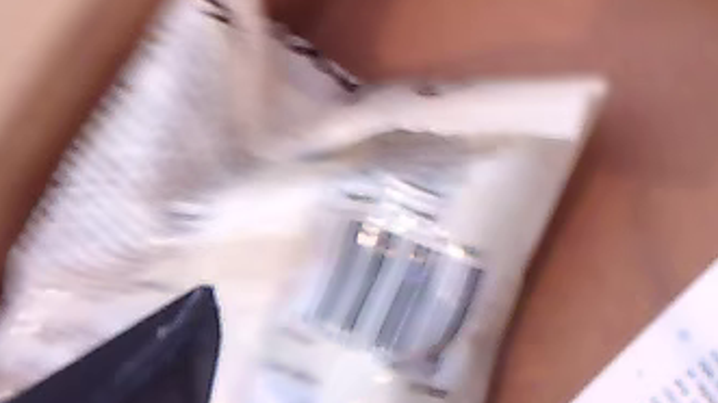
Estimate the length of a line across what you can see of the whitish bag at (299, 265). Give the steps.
Actual span ≈ 9.2 cm
Endpoints: (60, 166), (495, 346)
Span in the image = √((495 - 60)² + (346 - 166)²) = 471 px
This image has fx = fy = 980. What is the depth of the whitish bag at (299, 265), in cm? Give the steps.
Depth = focal length · actual span / span in the image = 980 · 9.2 / 471 = 19.1 cm
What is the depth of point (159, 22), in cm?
20.2
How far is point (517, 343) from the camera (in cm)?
19.8
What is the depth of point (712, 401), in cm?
17.5
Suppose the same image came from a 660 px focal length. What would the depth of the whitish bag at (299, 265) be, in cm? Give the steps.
Depth = focal length · actual span / span in the image = 660 · 9.2 / 471 = 12.9 cm
